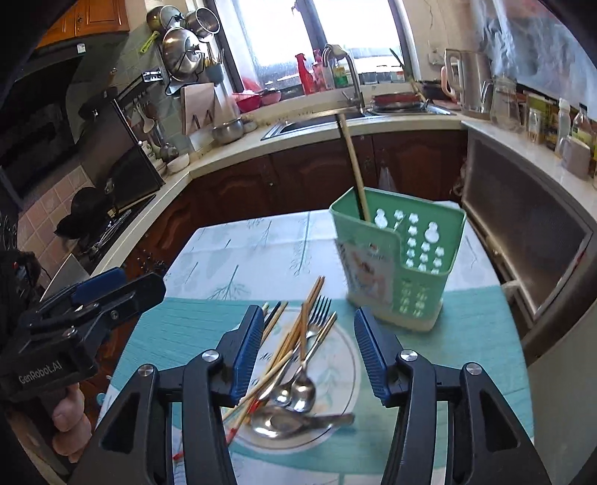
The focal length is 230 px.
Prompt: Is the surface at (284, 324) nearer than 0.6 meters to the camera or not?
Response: yes

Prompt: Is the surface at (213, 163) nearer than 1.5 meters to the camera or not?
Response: yes

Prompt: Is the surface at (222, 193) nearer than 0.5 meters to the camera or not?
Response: no

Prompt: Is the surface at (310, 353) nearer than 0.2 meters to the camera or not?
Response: no

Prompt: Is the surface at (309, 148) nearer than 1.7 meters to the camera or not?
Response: yes

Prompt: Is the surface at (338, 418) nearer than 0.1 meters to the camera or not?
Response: no

